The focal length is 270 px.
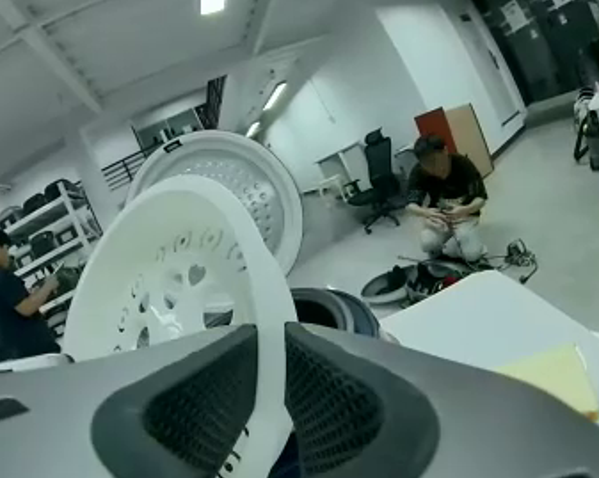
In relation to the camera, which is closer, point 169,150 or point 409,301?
point 169,150

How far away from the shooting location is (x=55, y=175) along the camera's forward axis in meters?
2.409

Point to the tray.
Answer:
[185,274]

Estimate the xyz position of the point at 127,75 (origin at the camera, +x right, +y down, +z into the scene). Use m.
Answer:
(-1.886, -1.742, 2.235)

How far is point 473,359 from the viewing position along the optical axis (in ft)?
1.208

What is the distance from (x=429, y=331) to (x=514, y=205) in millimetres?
2247

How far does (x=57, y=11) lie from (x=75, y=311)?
2.248 m

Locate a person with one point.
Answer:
(448, 189)

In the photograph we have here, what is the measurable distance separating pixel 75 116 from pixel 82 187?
0.855m

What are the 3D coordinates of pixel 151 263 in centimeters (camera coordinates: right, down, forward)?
(-11.1, 2.2, 18.9)

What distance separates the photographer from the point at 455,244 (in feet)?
5.340

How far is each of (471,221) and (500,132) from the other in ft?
8.691

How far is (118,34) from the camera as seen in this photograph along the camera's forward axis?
1591 millimetres

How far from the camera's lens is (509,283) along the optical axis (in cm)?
45.8

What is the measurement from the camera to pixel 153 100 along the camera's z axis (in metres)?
2.554

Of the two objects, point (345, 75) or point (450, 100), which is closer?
point (450, 100)

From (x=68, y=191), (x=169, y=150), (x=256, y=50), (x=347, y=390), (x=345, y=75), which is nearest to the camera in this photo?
(x=347, y=390)

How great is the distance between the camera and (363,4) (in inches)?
94.90

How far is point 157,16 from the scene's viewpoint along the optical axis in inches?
64.76
